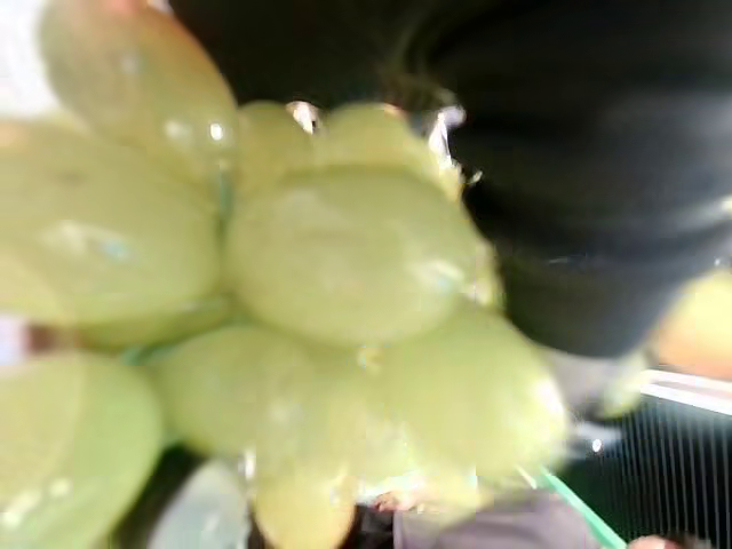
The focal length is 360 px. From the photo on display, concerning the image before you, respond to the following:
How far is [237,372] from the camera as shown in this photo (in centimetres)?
6.8

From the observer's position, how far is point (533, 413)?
0.07 meters

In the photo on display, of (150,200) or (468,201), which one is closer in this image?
(150,200)

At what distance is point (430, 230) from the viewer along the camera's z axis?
69 millimetres

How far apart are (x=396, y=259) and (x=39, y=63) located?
0.07 m

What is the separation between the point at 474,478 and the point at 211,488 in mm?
47

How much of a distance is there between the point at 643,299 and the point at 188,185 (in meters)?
0.09

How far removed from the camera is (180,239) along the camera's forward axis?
0.07 metres

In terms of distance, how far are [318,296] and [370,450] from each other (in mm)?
30

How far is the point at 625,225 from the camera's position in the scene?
6.0cm

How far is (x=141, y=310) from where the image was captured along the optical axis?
0.219ft

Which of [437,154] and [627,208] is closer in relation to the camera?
[627,208]

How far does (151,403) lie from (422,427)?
0.168 feet

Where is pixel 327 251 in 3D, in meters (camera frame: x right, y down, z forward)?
(-0.009, -0.009, 0.068)

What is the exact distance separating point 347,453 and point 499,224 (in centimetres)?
5.9

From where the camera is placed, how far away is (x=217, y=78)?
67mm

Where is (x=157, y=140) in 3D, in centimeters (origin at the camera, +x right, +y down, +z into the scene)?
(-3.9, -2.8, 6.3)

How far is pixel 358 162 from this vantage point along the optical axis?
0.232ft

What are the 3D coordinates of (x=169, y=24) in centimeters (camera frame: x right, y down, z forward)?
(-3.6, -4.8, 6.2)

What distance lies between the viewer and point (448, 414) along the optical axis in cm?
6.7

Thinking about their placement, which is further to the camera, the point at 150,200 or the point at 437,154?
the point at 437,154
